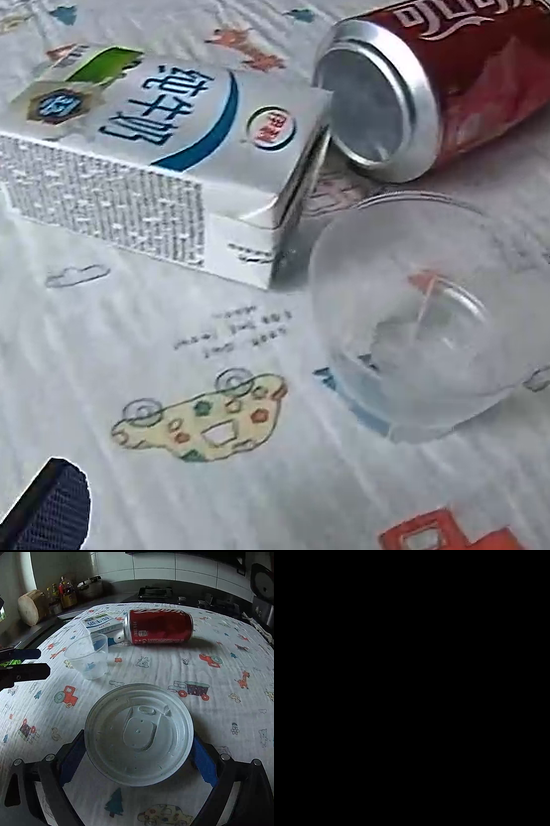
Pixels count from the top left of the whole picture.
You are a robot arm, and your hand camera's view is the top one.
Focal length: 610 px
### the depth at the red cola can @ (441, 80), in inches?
Estimated at 8 inches.

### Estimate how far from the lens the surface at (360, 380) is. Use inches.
Depth: 7 inches.

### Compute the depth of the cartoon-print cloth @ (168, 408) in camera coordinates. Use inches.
Depth: 7 inches.

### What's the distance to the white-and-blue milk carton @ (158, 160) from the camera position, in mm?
Somewhere near 177 millimetres.

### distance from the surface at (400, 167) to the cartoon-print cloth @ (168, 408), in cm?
Around 12 centimetres.

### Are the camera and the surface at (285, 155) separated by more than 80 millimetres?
Yes.

